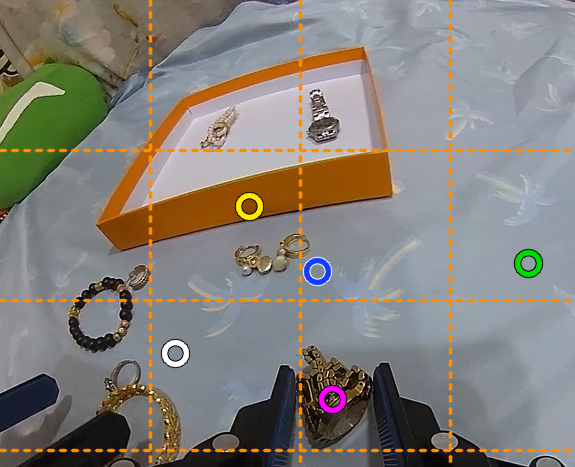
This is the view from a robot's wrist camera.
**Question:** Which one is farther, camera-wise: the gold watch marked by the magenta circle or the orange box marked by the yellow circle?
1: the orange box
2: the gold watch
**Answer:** 1

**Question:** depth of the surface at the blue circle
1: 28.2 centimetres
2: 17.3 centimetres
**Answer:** 2

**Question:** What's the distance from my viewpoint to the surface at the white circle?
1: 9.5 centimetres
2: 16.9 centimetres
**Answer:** 2

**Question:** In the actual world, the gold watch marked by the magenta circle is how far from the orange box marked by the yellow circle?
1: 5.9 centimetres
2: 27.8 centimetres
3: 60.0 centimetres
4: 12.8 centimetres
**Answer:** 4

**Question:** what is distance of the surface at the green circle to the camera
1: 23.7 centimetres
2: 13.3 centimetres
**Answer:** 2

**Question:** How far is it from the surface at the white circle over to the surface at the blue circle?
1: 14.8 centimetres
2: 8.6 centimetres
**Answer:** 2

